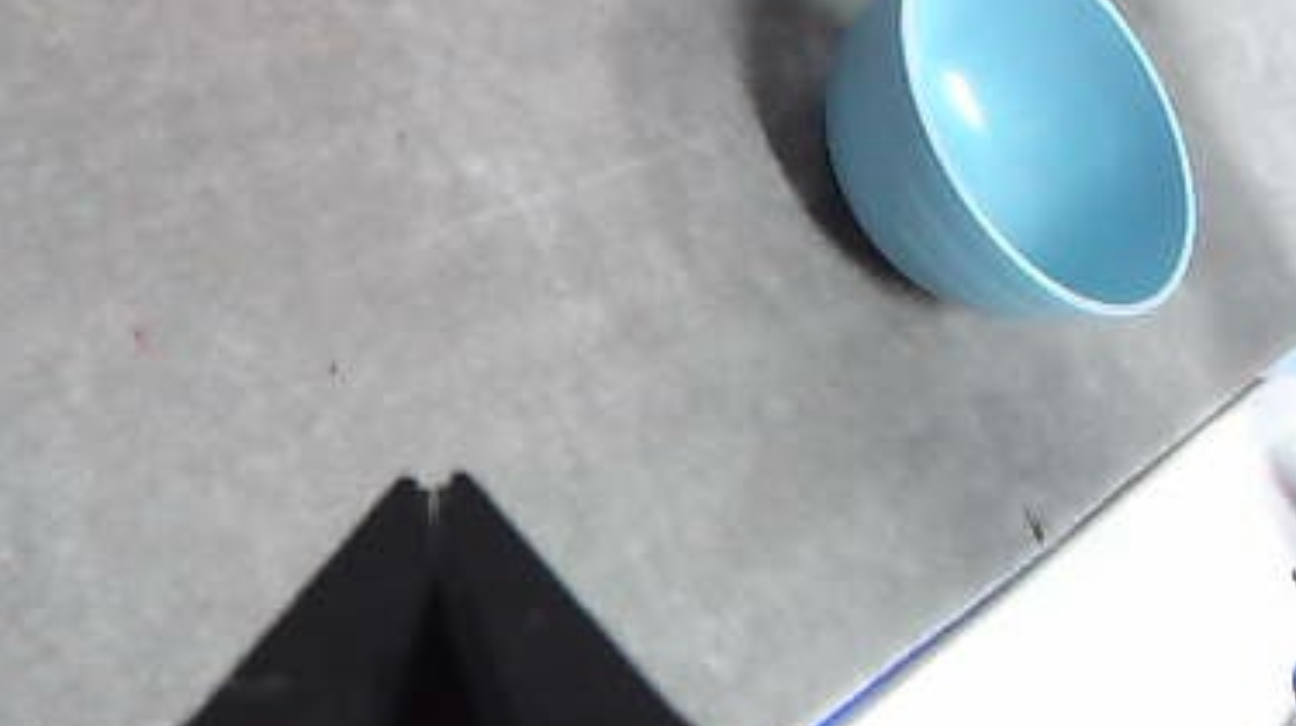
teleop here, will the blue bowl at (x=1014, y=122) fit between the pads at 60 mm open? no
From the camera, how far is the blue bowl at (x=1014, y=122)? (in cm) 50.8 cm
